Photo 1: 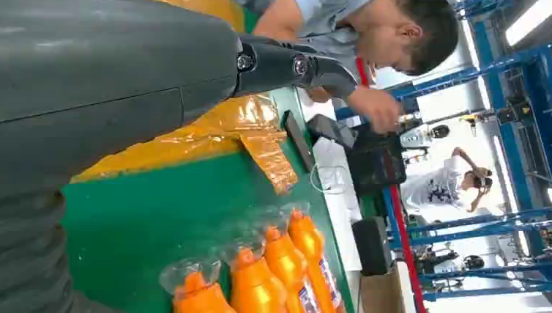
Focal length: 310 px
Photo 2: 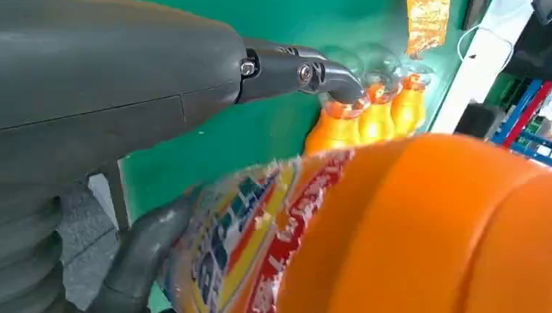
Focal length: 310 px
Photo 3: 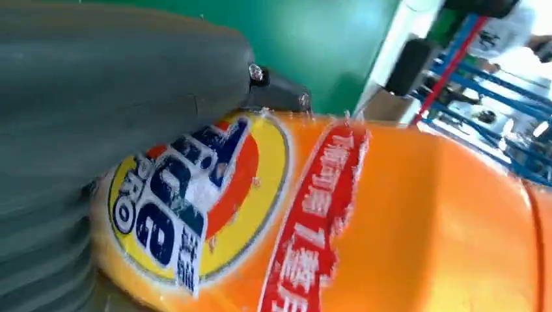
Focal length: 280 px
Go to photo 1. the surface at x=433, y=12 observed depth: 29 inches
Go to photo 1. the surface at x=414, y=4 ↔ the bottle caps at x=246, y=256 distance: 28 inches
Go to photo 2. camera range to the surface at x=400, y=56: 20 inches
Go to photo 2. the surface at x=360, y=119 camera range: 17 inches
